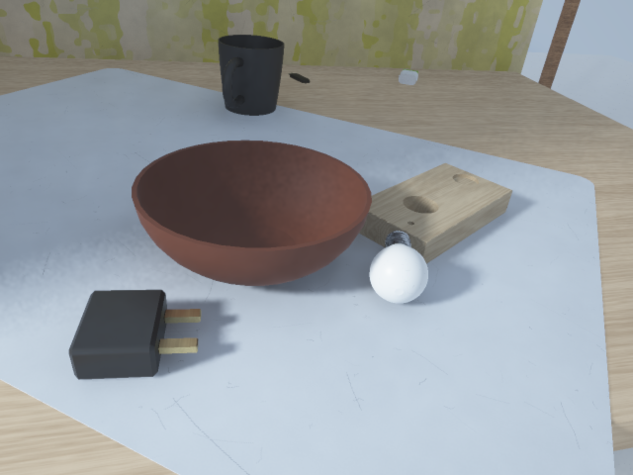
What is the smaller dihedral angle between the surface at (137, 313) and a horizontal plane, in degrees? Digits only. 0
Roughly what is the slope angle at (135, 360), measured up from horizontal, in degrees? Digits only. 90
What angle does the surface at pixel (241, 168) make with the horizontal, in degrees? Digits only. 65
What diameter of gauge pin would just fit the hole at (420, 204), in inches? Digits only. 1
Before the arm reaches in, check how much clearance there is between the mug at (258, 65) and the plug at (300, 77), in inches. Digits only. 4
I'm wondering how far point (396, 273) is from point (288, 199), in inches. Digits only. 5
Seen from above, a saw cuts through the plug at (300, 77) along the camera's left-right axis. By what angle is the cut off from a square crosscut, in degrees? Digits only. 39
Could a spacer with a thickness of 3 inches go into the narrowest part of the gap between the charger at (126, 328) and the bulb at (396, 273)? yes
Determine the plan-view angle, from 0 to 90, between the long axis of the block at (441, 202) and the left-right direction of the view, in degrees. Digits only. 45
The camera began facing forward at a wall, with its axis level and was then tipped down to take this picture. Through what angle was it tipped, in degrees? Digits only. 33
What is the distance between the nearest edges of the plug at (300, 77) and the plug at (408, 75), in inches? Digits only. 5
